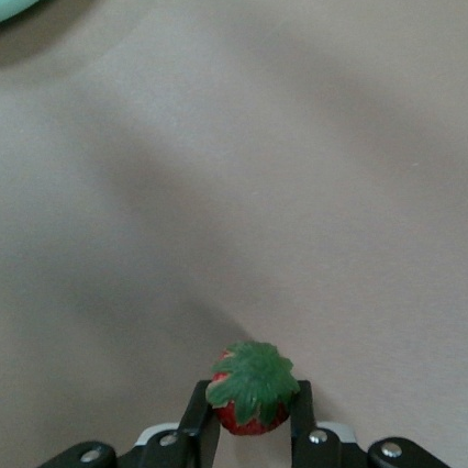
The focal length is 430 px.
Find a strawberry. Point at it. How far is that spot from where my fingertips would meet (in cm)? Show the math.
Where the fingertips would meet: pixel (253, 404), depth ≈ 16.4 cm
Strawberry: pixel (251, 389), depth ≈ 13.8 cm
Ahead = object depth - fingertip depth = 13.8 - 16.4 = -2.6 cm
Right of the fingertips ≈ 0.1 cm
Down from the fingertips ≈ -1.4 cm
Total distance = √(ahead² + right² + down²) = √((-2.6)² + 0.1² + (-1.4)²) = 3.0 cm
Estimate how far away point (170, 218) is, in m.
0.219
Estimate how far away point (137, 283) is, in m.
0.210
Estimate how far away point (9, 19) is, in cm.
27.3
